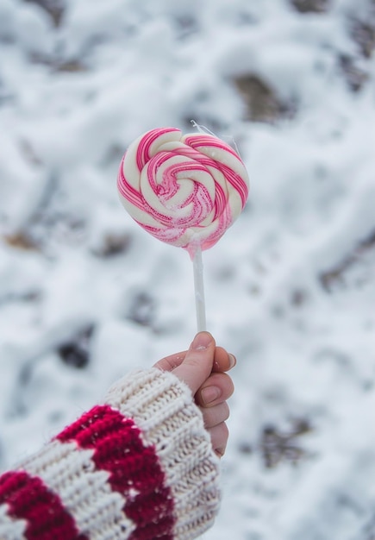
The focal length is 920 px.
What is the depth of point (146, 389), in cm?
46.6
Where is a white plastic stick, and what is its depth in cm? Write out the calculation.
Location: (199, 290)
Edge pixels: (197, 246), (201, 331)
Size in the image = √((201 - 197)² + (331 - 246)²) = 85 px
True size ≈ 4.8 cm
Distance = focal length × true size / size in the image = 920 × 4.8 / 85 = 52.0 cm
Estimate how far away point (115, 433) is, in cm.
44.6
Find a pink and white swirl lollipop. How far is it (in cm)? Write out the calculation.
Location: (183, 186)
Edge pixels: (126, 153), (236, 217)
Size in the image = √((236 - 126)² + (217 - 153)²) = 127 px
True size ≈ 6.9 cm
Distance = focal length × true size / size in the image = 920 × 6.9 / 127 = 50.0 cm
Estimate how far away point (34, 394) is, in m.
0.68
